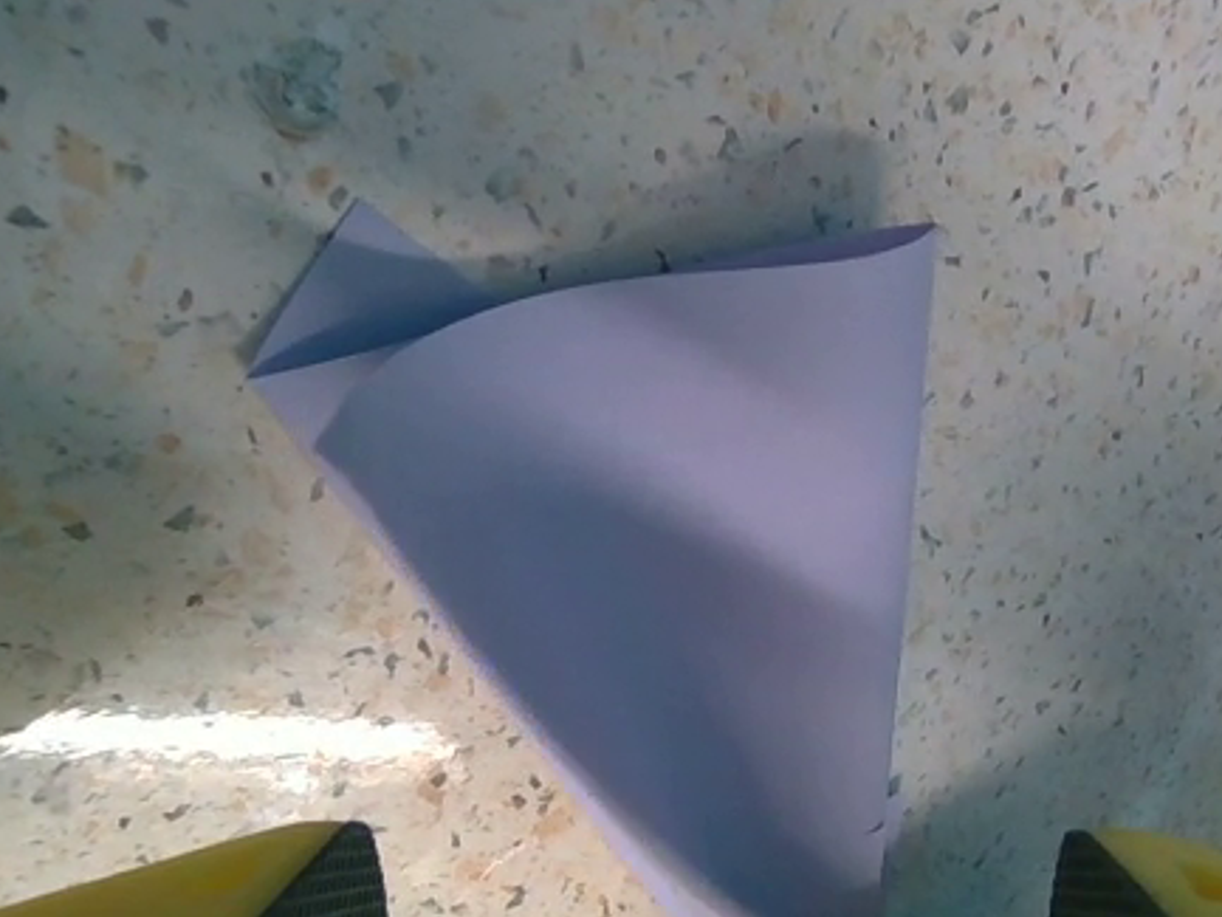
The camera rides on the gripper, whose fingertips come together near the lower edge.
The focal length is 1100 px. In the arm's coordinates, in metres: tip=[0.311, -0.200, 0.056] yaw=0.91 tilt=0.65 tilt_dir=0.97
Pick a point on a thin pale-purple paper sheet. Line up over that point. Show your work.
Thin pale-purple paper sheet: pixel (639, 483)
Spot straight below the gripper: (481, 642)
Offset right in the picture ≈ 0.021 m
Offset up in the picture ≈ 0.015 m
Picture right, in the arm's axes = (cos(yaw), sin(yaw)) = (cos(0.91), sin(0.91)) = (0.614, 0.790)
Picture up, in the arm's axes = (-sin(yaw), cos(yaw)) = (-0.790, 0.614)
Move = offset right × picture right + offset up × picture up = 0.021 × (0.614, 0.790) + 0.015 × (-0.790, 0.614) = (0.001, 0.026) m
Target = tip + move = (0.311, -0.200) + (0.001, 0.026) = (0.312, -0.174) m
Distance to move = √(0.001² + 0.026²) = 0.026 m
Already lined up (within 0.02 m)? 0.026 ≥ 0.02, so no
